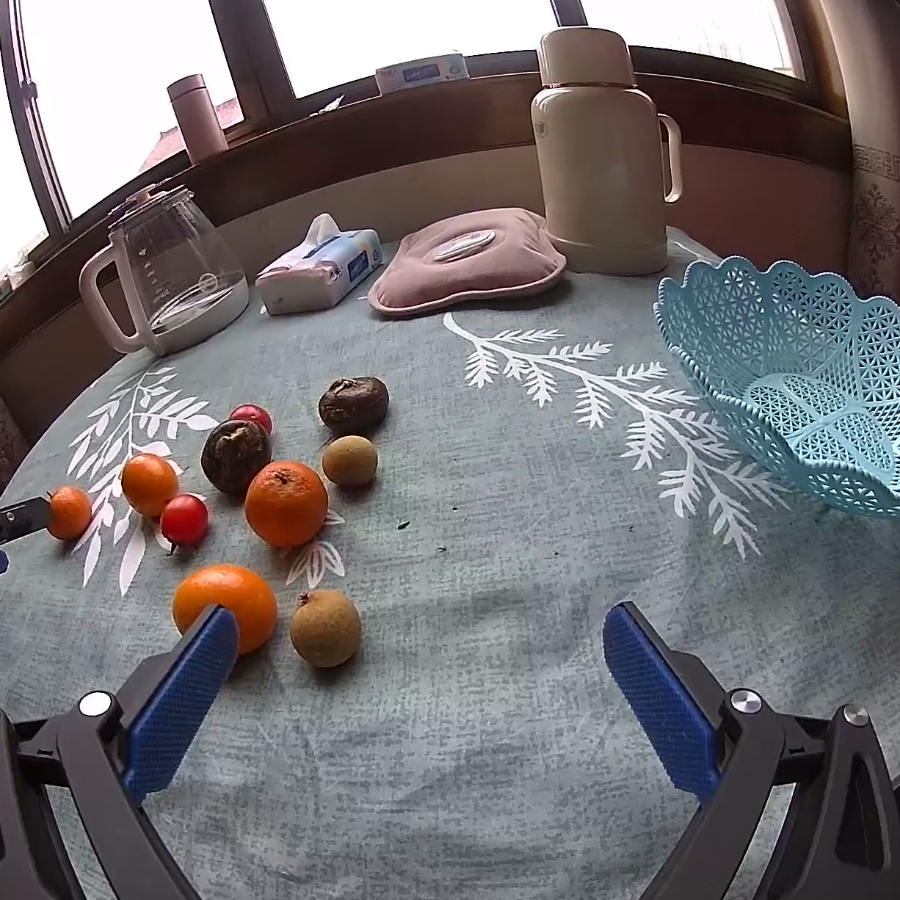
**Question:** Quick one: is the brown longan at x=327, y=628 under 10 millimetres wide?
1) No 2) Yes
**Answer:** 1

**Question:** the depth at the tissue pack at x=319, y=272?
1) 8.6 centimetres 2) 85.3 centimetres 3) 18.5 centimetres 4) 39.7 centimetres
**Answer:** 4

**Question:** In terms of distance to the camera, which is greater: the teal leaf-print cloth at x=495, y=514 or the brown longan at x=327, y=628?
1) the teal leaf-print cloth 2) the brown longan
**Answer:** 1

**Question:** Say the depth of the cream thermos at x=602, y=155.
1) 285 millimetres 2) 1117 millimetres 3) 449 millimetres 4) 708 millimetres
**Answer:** 1

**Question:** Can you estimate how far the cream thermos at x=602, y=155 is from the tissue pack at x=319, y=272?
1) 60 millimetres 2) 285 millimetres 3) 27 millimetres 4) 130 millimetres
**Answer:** 2

